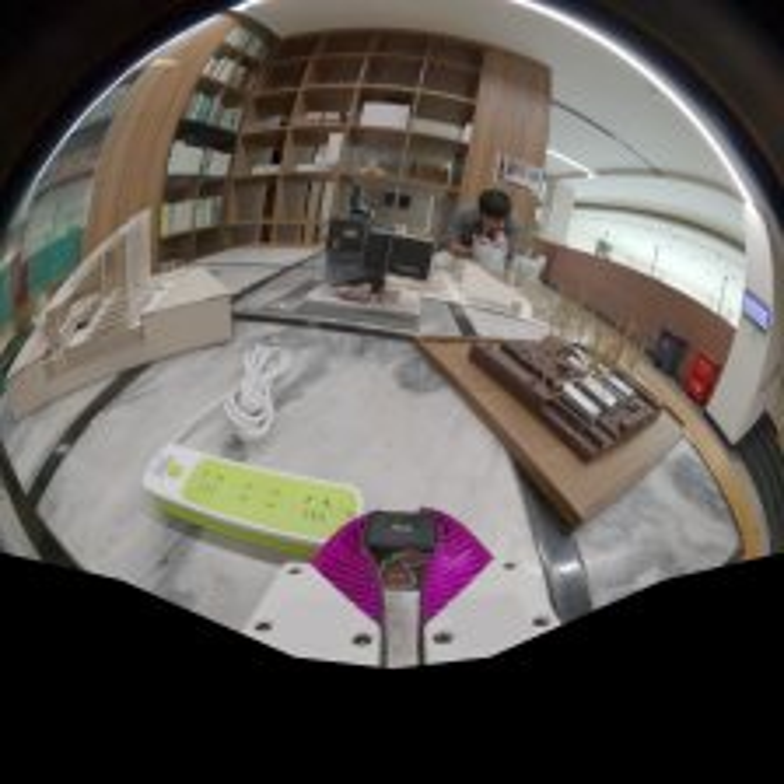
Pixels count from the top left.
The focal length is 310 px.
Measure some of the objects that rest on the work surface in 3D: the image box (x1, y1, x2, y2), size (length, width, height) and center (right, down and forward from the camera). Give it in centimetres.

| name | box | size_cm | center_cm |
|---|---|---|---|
| green white power strip | [144, 444, 364, 556] | [19.5, 6.0, 3.3] | [-12.4, 9.4, 21.9] |

